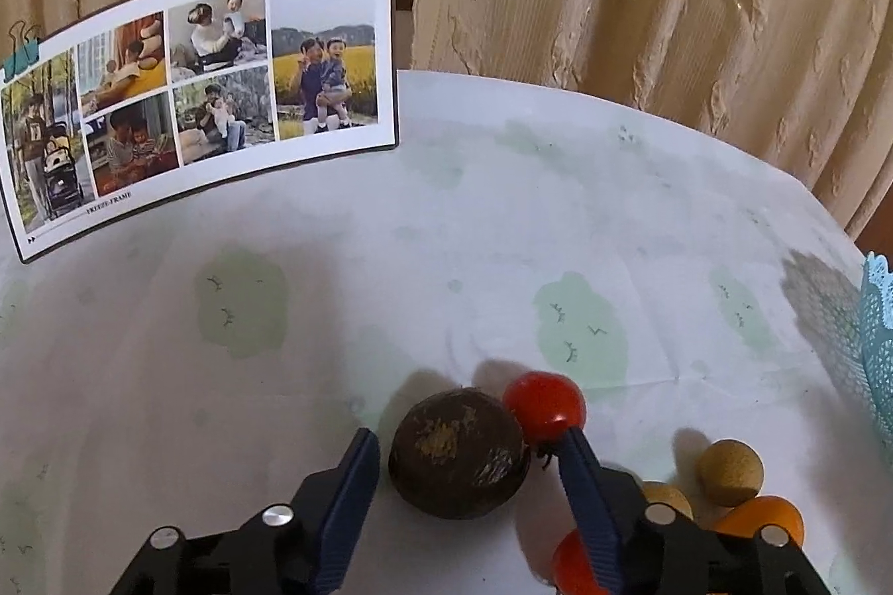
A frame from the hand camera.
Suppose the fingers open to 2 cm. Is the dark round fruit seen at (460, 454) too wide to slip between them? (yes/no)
Yes.

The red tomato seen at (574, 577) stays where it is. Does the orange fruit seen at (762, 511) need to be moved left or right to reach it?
Left.

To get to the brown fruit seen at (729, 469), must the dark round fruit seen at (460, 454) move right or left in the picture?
Right.

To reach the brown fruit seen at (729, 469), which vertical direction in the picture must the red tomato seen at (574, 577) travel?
Up.

